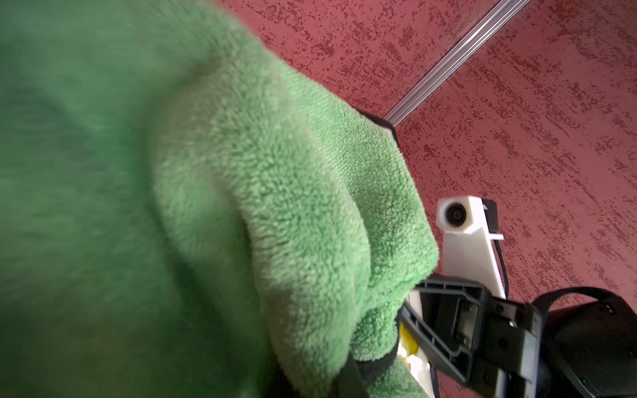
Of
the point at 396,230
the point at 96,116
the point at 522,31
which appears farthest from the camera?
the point at 522,31

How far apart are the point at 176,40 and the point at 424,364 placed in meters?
0.23

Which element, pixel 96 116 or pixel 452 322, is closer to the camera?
pixel 96 116

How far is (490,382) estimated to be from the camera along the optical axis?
142mm

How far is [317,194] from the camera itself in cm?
6.3

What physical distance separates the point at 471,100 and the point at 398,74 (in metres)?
0.20

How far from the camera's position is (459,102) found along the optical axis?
0.59 metres

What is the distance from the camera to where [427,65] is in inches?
22.59

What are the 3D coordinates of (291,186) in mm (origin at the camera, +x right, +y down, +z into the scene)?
(-7, -3, 59)

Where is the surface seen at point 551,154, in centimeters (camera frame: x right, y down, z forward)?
(51.1, -8.7, 48.2)

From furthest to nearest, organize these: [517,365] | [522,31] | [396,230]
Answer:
[522,31] → [517,365] → [396,230]

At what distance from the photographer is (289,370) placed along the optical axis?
0.206ft

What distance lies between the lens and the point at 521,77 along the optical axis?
20.02 inches

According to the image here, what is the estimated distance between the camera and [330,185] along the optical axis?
6.5 centimetres

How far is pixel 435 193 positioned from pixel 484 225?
483 mm

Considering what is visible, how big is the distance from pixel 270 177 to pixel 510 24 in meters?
0.75

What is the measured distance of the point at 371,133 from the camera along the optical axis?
0.11 meters

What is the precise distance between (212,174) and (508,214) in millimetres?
683

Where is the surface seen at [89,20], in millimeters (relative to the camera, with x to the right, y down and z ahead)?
(-52, -38, 51)

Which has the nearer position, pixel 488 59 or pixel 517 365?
pixel 517 365

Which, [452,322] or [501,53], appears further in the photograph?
[501,53]

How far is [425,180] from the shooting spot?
652 mm

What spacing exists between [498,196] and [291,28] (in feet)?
1.89
